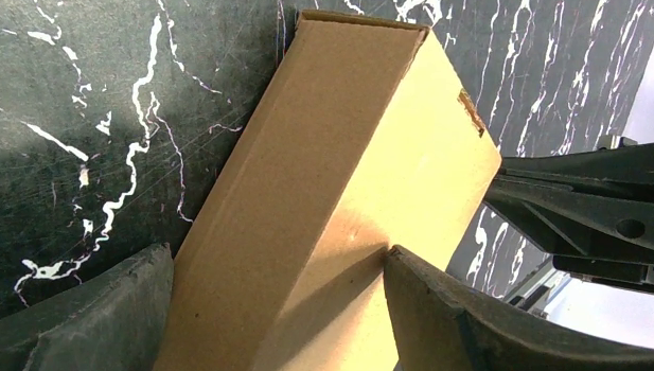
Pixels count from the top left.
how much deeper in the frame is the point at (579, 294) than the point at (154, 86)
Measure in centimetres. 63.2cm
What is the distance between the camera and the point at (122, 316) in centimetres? 10.0cm
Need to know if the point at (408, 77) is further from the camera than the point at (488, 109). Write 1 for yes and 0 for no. 0
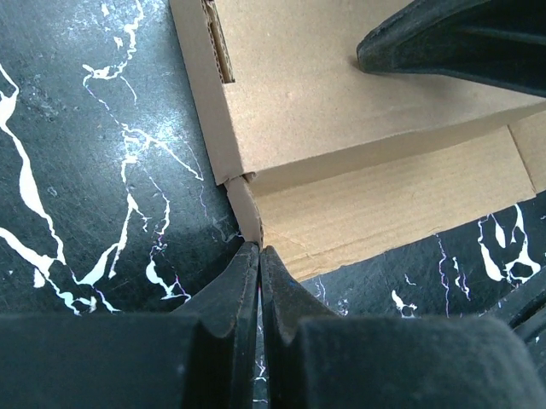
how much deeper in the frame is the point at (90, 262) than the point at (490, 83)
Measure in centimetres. 2.9cm
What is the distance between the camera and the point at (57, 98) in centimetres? 15.1cm
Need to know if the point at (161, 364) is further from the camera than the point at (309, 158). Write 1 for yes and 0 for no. 0
